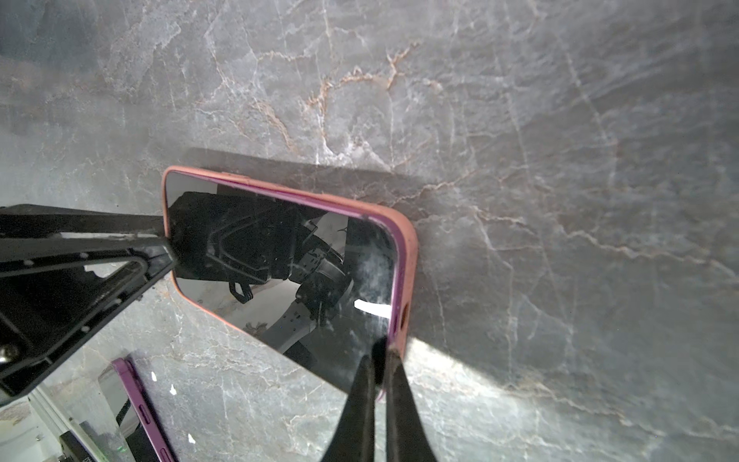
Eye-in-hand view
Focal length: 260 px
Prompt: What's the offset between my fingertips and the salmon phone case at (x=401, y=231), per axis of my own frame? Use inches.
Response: Right by 0.4 in / up by 1.7 in / forward by 0.7 in

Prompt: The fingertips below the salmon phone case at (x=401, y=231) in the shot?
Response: Yes

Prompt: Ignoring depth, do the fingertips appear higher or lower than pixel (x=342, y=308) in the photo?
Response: Lower

